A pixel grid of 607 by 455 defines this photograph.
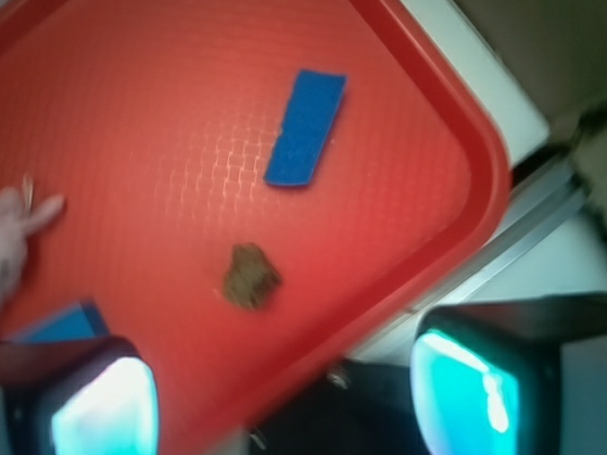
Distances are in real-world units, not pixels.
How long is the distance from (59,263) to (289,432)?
17.5 cm

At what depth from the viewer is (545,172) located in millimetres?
226

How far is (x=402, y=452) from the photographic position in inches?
7.78

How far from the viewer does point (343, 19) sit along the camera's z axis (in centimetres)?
22.6

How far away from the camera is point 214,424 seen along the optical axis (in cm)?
20.6

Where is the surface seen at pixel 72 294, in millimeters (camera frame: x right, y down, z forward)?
(-145, 42, 212)

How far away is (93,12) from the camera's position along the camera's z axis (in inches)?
8.63

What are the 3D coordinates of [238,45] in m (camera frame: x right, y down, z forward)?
(-0.041, -0.116, 0.223)

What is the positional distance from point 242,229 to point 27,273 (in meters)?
0.14

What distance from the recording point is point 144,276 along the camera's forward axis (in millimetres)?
215

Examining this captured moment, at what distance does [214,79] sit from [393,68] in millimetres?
113

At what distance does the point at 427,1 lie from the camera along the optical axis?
23.0 centimetres

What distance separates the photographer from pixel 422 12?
23.0 cm

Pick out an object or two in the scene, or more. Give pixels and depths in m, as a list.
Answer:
- sponge (305, 128): 0.211 m

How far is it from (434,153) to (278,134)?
0.321 ft
